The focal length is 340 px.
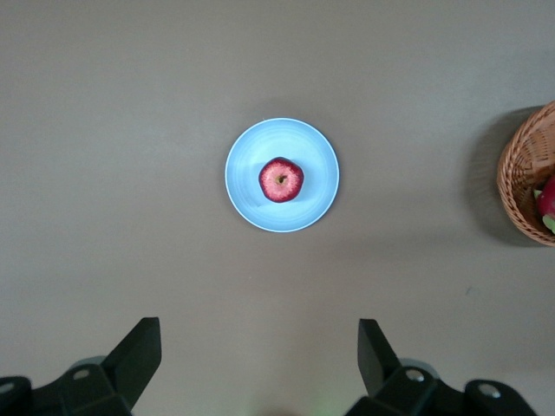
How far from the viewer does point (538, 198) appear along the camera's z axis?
1.816 ft

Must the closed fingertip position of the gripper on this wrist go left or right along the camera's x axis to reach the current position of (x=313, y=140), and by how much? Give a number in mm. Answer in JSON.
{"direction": "right", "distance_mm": 68}

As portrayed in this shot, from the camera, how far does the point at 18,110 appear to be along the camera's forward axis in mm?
610

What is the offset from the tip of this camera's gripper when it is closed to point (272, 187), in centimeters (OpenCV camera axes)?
(-0.2, -10.0, 36.8)

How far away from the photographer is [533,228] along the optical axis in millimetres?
546

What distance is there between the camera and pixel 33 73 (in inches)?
23.59

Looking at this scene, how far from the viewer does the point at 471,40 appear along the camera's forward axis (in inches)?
22.21

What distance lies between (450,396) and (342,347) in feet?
1.960

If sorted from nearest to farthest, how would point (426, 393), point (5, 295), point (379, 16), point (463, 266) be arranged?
point (426, 393) < point (379, 16) < point (463, 266) < point (5, 295)

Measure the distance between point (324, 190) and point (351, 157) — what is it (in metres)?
0.077

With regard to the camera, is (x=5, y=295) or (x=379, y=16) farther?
(x=5, y=295)

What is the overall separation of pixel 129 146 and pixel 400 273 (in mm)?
555

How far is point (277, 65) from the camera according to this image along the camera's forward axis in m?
0.582

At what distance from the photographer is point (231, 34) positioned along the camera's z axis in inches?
22.72

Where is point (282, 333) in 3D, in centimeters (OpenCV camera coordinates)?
(0.4, 23.8, 65.8)

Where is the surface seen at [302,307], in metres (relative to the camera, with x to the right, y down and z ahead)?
(0.042, 0.184, 0.648)

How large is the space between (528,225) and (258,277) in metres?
0.469

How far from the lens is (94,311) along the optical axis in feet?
2.184

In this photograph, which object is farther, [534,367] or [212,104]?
[534,367]

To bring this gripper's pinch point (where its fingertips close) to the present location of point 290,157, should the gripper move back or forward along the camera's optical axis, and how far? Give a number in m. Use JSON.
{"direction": "forward", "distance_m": 0.436}

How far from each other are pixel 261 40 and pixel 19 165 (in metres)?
0.505

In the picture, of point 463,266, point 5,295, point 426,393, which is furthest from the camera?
point 5,295

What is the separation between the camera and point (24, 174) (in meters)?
0.628

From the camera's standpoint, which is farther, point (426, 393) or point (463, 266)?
point (463, 266)

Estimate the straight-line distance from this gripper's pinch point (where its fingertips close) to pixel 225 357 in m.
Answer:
0.565

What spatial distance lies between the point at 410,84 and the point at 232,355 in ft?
1.995

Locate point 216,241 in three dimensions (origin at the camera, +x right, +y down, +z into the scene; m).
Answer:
(-0.121, 0.056, 0.635)
